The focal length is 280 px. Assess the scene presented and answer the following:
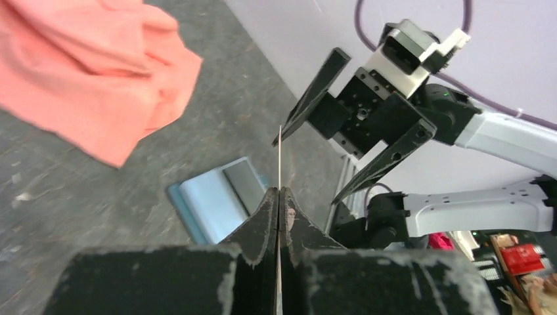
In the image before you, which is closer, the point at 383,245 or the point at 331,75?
the point at 331,75

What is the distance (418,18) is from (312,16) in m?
0.231

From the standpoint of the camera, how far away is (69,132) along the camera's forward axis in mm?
279

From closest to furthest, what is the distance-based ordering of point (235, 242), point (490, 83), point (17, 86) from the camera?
point (235, 242) < point (17, 86) < point (490, 83)

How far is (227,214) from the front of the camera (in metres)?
0.372

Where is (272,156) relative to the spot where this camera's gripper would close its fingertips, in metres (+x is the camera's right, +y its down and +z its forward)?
(-0.017, -0.022, 0.387)

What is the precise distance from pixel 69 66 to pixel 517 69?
76.4 cm

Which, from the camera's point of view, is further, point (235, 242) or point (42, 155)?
point (42, 155)

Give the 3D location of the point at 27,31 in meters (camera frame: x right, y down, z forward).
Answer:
(-0.237, -0.118, 0.262)

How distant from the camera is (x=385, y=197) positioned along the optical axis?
51.8 cm

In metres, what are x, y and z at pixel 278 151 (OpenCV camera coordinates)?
(-0.008, -0.014, 0.557)

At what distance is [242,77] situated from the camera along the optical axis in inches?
22.96

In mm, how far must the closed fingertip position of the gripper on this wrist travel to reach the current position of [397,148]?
192

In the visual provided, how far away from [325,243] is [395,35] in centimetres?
25.0

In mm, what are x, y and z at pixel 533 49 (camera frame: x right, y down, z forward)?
(495, -215, 556)

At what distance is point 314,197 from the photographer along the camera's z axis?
584 mm

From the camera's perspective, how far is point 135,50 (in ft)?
0.978

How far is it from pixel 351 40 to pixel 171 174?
1.715 feet

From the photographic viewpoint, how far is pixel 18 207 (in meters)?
0.229

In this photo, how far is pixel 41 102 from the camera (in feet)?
0.883

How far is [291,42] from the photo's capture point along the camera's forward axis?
2.317 ft

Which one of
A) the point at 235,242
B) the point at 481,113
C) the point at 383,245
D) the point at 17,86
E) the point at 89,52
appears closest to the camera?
the point at 235,242

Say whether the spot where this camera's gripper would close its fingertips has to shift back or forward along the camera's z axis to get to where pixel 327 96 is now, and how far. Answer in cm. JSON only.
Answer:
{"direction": "forward", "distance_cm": 18.4}

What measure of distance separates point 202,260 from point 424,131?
0.299m

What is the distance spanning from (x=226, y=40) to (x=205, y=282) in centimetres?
64.0

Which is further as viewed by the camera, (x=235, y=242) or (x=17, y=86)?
(x=17, y=86)

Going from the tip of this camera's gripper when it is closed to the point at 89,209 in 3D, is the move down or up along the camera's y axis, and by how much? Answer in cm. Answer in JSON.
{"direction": "down", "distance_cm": 2.9}
